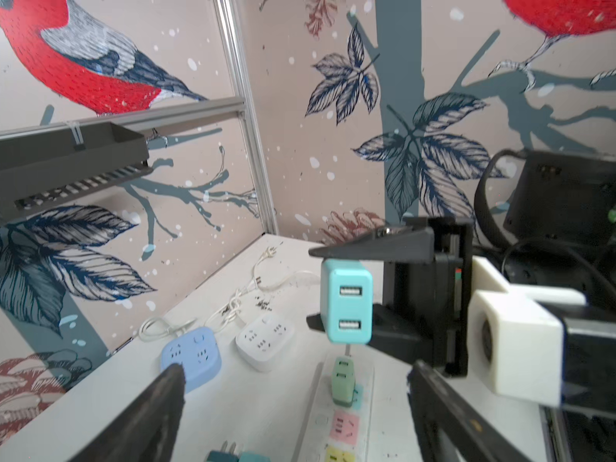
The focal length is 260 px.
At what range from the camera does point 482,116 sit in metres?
0.53

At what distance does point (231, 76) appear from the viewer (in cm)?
75.3

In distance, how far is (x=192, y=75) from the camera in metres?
0.65

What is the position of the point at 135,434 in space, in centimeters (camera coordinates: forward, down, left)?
(6.7, 5.0, 4.5)

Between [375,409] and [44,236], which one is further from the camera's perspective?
[44,236]

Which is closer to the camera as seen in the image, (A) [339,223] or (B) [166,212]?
(B) [166,212]

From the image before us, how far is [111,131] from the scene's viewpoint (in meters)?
0.47

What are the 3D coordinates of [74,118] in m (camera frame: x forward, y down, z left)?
(0.465, -0.199, 0.444)

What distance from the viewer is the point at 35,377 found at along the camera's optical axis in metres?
0.46

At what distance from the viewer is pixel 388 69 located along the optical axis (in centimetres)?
55.8

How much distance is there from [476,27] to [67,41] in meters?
0.74

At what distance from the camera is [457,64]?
0.50 metres

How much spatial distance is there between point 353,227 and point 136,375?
2.046 ft

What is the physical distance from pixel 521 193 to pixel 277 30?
67.4cm

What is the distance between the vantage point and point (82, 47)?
46.3 cm

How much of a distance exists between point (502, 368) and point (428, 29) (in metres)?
0.59

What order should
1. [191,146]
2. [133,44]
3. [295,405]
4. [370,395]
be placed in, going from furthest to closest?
[191,146] → [133,44] → [295,405] → [370,395]
